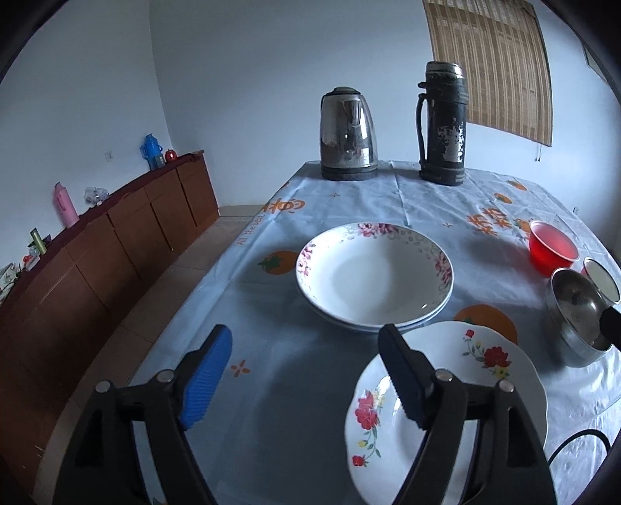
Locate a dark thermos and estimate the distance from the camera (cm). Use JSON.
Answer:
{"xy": [442, 124], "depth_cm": 42.6}

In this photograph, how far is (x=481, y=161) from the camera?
1.38m

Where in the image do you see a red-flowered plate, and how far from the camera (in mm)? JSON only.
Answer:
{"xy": [484, 373], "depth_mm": 149}

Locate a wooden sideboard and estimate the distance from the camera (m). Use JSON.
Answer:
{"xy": [101, 240], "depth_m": 1.182}

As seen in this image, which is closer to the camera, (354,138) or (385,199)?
(385,199)

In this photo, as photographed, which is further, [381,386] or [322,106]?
[322,106]

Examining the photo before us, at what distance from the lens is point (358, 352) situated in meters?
0.21

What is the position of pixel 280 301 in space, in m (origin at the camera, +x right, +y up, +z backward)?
(-0.027, -0.041, -0.272)

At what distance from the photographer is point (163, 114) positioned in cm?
185.3

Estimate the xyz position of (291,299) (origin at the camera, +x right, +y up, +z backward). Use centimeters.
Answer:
(-1.4, -3.9, -27.3)

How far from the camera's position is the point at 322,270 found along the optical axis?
28.0 centimetres

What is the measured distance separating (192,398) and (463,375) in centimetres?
21.0

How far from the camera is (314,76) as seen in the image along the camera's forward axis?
4.559ft

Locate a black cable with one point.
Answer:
(587, 432)

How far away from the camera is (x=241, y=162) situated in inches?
80.88

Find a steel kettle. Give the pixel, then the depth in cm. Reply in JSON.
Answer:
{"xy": [347, 133], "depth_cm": 51.5}

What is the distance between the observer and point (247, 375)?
0.20 metres

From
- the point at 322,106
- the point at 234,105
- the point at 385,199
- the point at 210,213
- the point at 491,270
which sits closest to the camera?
the point at 491,270

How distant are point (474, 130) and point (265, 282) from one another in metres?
1.99

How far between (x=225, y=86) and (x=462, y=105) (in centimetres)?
200.6

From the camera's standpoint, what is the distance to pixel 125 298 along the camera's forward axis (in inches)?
55.94

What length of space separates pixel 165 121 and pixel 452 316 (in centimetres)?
287.6
